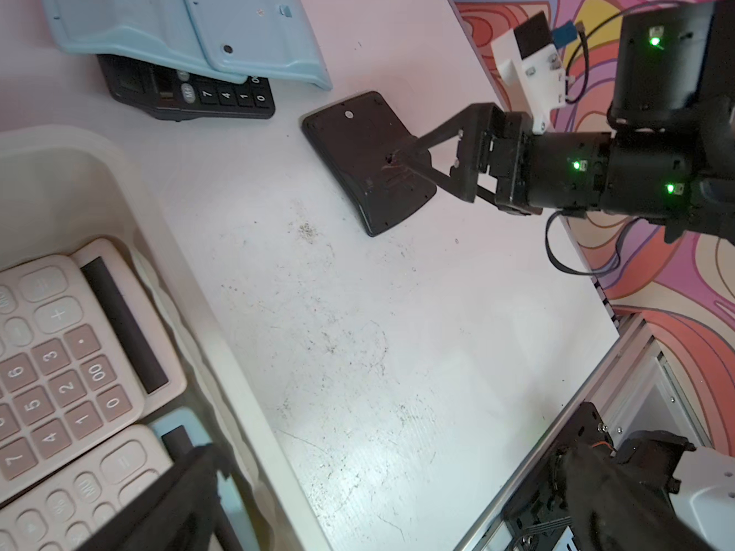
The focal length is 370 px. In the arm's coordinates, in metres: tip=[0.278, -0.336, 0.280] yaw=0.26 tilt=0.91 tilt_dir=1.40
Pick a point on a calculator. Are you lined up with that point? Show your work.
Calculator: at (0, 381)
Going straight down, the gripper lands at: (246, 419)
Error right in the image ~ -0.148 m
Error up in the image ~ 0.026 m
Image right, in the arm's axes = (cos(yaw), sin(yaw)) = (cos(0.26), sin(0.26)) = (0.966, 0.257)
Image up, in the arm's axes = (-sin(yaw), cos(yaw)) = (-0.257, 0.966)
Move = error right * image right + error up * image up = -0.148 * (0.966, 0.257) + 0.026 * (-0.257, 0.966) = (-0.150, -0.013) m
Goal = tip + move = (0.278, -0.336) + (-0.150, -0.013) = (0.128, -0.349) m
Length of the move = sqrt((-0.150)**2 + (-0.013)**2) = 0.151 m
Lined up (within 0.02 m)? 0.151 >= 0.02, so no
